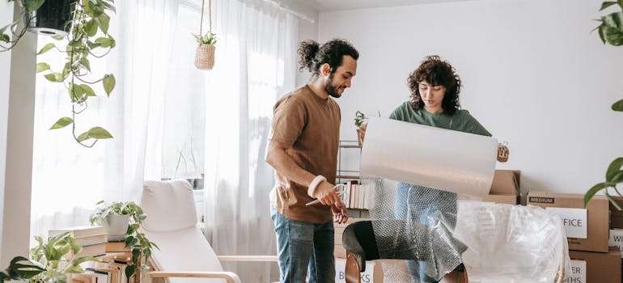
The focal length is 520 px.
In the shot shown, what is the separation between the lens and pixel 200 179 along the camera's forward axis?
3338 mm

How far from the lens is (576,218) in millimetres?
3258

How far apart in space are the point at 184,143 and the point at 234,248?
727 millimetres

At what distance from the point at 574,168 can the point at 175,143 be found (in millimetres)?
2830

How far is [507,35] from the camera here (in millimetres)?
4039

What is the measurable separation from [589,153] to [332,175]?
2635mm

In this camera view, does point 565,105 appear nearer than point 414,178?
No

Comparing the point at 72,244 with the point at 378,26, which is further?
the point at 378,26

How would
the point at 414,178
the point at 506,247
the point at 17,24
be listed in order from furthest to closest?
1. the point at 506,247
2. the point at 414,178
3. the point at 17,24

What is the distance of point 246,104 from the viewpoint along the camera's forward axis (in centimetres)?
343

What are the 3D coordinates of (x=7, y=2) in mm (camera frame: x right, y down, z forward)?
(-784, -360, 1348)

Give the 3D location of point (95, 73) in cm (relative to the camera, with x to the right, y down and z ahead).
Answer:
(-94, -30, 229)

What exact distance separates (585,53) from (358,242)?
2.73m

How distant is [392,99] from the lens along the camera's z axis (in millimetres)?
4383

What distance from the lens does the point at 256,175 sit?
11.8ft

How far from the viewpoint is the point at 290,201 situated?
1869mm

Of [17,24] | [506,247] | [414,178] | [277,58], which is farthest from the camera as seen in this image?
[277,58]

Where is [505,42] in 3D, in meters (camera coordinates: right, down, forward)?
(1.50, -0.77, 4.04)

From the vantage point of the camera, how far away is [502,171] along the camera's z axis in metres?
3.71

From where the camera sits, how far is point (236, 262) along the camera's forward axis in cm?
342

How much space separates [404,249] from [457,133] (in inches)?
22.1

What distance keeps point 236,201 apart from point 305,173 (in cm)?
169
